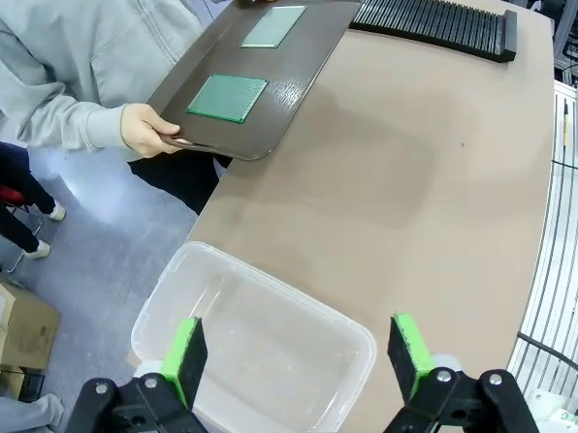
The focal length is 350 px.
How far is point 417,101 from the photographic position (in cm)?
64.4

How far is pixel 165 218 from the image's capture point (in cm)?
172.5

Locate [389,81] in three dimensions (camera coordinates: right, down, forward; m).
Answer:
(0.210, -0.283, 0.677)

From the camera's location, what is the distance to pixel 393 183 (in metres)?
0.588

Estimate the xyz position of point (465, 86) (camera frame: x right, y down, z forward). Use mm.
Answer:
(370, -273, 634)

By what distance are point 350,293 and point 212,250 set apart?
221 millimetres

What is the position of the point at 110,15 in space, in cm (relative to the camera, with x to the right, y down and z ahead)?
(-30.5, -34.0, 46.9)

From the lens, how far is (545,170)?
529 mm

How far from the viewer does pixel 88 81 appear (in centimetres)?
52.7

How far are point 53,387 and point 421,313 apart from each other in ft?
6.547

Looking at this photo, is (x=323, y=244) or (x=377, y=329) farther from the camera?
(x=323, y=244)

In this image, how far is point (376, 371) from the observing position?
1.563 ft

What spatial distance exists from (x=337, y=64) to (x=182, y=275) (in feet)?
1.802

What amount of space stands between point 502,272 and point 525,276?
0.139ft

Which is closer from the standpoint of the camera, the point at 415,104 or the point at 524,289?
the point at 524,289

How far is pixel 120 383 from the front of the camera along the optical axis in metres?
1.420

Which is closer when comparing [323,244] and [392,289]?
[392,289]

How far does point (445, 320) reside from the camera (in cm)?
48.2

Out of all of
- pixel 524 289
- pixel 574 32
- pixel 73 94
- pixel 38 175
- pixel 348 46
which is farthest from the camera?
pixel 38 175

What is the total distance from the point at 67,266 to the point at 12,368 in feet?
2.314

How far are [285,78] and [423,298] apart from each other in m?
0.386

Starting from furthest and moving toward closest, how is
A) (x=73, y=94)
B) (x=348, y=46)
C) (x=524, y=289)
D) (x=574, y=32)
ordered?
(x=574, y=32) > (x=348, y=46) > (x=73, y=94) > (x=524, y=289)

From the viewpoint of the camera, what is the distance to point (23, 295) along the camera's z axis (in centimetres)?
151.0
